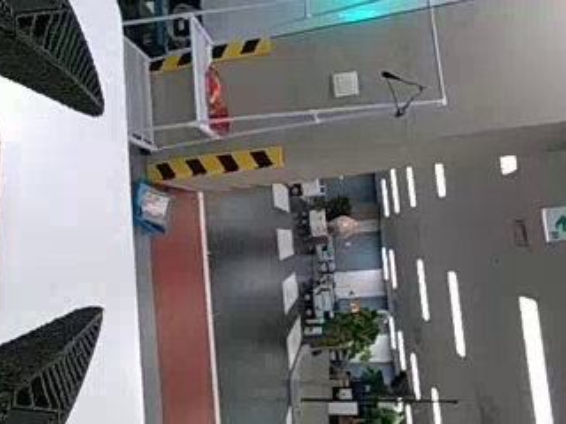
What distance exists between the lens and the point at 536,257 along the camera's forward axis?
344.5cm

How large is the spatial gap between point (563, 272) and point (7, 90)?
368.3cm

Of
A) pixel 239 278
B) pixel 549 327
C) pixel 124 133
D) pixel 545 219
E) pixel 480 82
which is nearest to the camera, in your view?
pixel 124 133

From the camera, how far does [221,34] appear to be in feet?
7.00

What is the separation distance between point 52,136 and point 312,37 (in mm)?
1953

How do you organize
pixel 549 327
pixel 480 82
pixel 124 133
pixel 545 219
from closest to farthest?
1. pixel 124 133
2. pixel 480 82
3. pixel 545 219
4. pixel 549 327

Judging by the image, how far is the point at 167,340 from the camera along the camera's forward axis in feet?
7.91

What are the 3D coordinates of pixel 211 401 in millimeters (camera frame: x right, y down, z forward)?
(-580, 1531, 3039)

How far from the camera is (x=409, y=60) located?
1.97 metres

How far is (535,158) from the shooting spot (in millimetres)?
3312

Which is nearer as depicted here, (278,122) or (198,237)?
(278,122)

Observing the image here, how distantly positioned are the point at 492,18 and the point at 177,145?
1713mm

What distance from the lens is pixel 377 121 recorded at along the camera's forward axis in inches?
77.97

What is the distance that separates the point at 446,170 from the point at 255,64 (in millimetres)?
4588

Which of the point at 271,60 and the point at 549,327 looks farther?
the point at 549,327

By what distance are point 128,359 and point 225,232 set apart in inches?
133.54

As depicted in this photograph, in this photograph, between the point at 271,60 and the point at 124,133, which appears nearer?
the point at 124,133

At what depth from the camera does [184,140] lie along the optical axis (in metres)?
2.11

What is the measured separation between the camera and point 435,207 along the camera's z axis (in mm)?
6690

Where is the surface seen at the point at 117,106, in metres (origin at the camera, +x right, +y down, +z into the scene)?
(-0.203, -0.129, 0.455)

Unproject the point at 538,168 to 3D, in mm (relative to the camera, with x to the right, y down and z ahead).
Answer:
(2081, -355, 3267)

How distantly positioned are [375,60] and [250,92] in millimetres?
673

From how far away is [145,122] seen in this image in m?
2.06
